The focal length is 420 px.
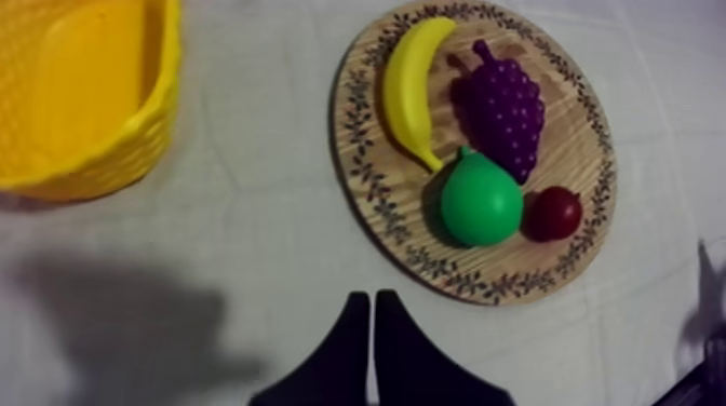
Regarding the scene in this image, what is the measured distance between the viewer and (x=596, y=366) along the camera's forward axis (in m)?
0.369

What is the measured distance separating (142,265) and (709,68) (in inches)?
35.52

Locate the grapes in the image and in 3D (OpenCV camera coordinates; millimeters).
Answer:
[505,107], at (132, -92, 365)

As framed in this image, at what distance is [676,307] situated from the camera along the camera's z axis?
405 millimetres

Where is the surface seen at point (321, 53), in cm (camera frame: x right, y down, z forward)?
(-4.0, -14.7, 38.1)

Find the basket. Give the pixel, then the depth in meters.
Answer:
[85, 96], 0.328 meters

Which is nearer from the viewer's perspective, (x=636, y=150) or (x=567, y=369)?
(x=567, y=369)

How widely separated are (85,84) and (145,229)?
0.165m

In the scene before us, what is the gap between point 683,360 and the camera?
1.300 ft

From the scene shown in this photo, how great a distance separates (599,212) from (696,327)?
0.244 meters

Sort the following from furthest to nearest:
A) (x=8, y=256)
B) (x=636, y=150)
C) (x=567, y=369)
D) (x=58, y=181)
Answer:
1. (x=636, y=150)
2. (x=567, y=369)
3. (x=8, y=256)
4. (x=58, y=181)

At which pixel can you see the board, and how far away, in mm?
[568, 140], 412 mm

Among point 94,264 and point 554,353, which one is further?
point 554,353

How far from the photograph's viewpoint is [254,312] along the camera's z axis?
1.055 feet

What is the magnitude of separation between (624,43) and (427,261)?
0.448 meters

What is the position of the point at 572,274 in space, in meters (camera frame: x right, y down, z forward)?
(0.208, 0.068, 0.375)

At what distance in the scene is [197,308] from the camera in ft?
1.025

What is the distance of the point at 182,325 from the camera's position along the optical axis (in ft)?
1.007

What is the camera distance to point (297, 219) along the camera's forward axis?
34.4 cm

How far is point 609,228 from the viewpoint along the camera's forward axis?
0.406 meters
